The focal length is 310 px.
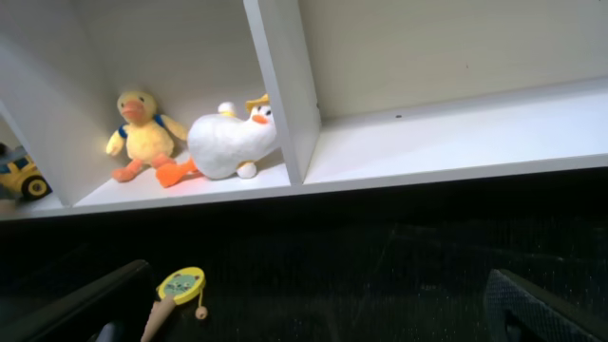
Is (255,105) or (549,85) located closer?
(255,105)

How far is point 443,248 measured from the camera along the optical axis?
30.2 cm

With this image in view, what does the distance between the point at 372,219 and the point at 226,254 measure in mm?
175

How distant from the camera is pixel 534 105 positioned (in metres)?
0.379

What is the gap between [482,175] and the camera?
0.290 metres

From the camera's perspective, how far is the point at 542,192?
33.4 cm

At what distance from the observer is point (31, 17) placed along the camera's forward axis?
364mm

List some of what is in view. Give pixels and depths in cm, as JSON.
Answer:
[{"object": "yellow rattle drum", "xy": [176, 291], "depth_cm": 32.1}, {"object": "white plush goose", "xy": [228, 142], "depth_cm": 33.8}, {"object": "yellow plush duck", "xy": [138, 133], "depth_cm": 42.1}]

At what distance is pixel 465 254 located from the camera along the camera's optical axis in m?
0.293

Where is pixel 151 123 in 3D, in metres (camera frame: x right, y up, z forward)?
(-0.213, 0.070, 0.431)

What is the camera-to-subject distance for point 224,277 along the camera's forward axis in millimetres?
332

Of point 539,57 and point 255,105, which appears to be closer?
point 255,105

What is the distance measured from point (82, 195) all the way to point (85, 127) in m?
0.091

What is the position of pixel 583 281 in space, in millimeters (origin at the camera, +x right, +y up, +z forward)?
(222, -85, 244)

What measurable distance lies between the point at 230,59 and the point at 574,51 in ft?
1.511

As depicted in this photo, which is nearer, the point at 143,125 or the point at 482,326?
the point at 482,326

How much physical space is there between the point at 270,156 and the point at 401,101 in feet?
0.716

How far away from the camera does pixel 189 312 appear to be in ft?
0.996
